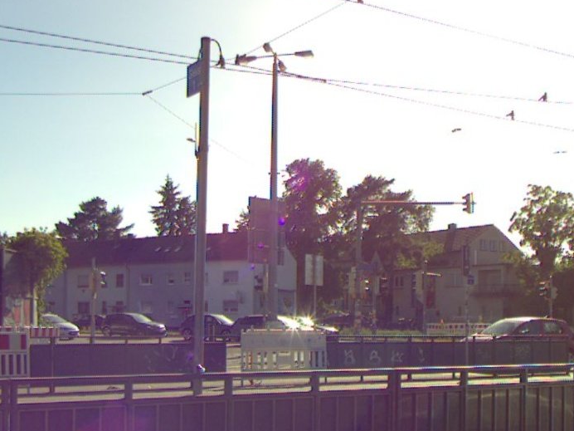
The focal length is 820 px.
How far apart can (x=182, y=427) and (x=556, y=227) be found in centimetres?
7686

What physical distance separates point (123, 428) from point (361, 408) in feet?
6.07

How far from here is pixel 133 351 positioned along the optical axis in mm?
14937

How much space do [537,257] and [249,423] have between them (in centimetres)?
7664

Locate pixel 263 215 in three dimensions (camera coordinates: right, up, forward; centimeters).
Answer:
(-109, -3, 3553)

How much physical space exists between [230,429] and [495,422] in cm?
254

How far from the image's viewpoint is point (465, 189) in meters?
38.6

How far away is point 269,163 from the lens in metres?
35.5

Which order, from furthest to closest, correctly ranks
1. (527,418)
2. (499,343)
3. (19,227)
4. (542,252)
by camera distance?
(542,252), (19,227), (499,343), (527,418)

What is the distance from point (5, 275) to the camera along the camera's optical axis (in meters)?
32.8

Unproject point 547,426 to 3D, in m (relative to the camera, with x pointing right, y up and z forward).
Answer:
(2.22, -1.74, 7.06)

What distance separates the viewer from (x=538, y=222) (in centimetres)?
7674

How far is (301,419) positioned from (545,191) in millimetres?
76544

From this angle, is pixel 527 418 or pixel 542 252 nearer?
pixel 527 418

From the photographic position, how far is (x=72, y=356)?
14.3 m

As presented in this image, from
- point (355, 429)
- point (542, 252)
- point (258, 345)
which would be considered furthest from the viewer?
point (542, 252)

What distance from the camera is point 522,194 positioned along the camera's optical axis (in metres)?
77.9

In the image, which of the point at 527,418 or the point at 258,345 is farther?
the point at 258,345

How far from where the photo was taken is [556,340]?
22.2 metres

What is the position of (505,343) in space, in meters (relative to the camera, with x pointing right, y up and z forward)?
(5.45, -3.12, 20.88)

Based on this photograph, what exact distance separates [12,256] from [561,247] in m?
57.8

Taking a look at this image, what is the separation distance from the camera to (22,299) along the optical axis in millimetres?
28861

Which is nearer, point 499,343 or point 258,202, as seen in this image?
point 499,343
